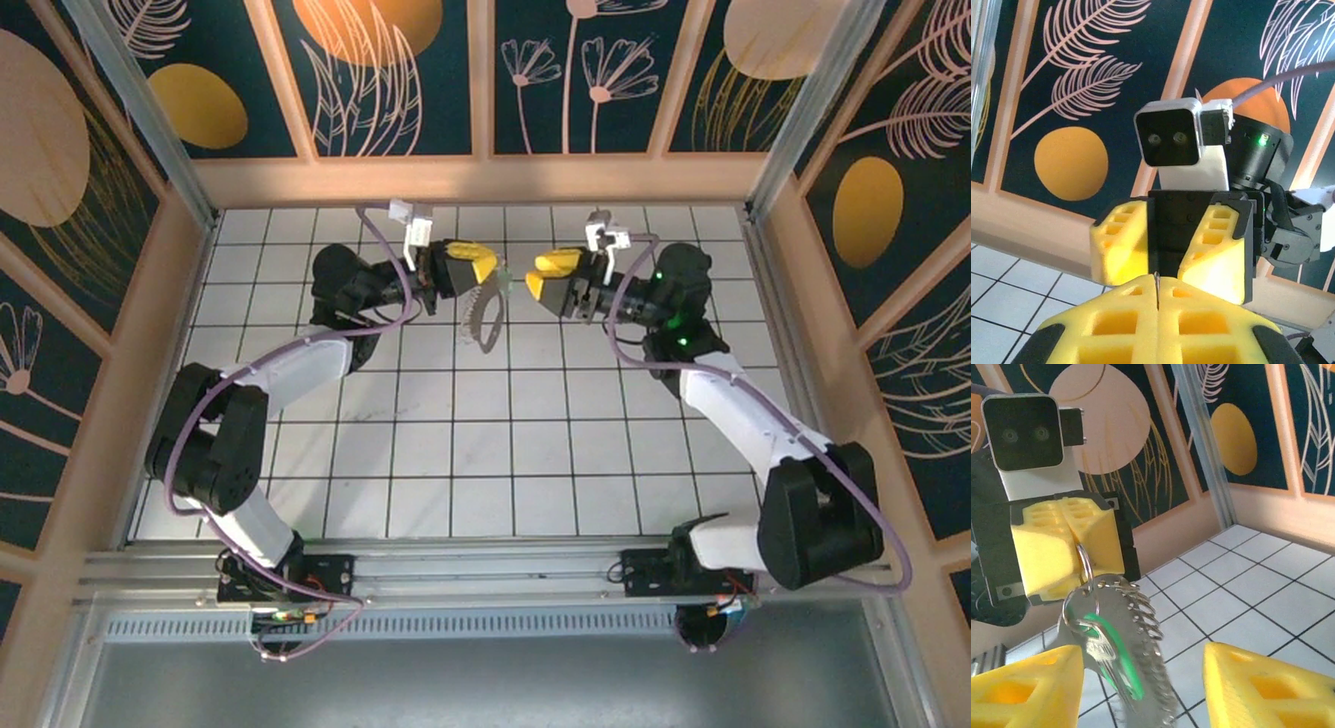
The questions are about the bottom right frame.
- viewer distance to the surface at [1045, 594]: 0.141 meters
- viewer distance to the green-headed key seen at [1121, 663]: 0.124 meters
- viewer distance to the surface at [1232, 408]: 0.696 meters
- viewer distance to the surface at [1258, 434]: 0.660 meters
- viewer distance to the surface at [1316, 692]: 0.063 meters
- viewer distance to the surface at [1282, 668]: 0.073 meters
